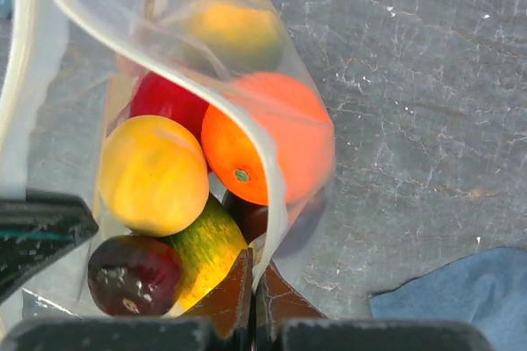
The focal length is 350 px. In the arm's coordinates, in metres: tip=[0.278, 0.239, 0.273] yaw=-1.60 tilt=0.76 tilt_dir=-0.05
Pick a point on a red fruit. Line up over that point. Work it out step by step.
Red fruit: at (135, 270)
Going straight down, the gripper lands at: (252, 226)
Offset right in the image ≈ -0.057 m
Offset up in the image ≈ -0.013 m
Image right, in the arm's axes = (cos(yaw), sin(yaw)) = (cos(-1.60), sin(-1.60)) = (-0.029, -1.000)
Image up, in the arm's axes = (-sin(yaw), cos(yaw)) = (1.000, -0.029)
Move = offset right × image right + offset up × image up = -0.057 × (-0.029, -1.000) + (-0.013) × (1.000, -0.029) = (-0.011, 0.057) m
New position = tip + move = (0.278, 0.239) + (-0.011, 0.057) = (0.267, 0.296) m
Length of the move = √((-0.011)² + 0.057²) = 0.058 m
Lined up to begin with (within 0.02 m)? 0.058 ≥ 0.02, so no
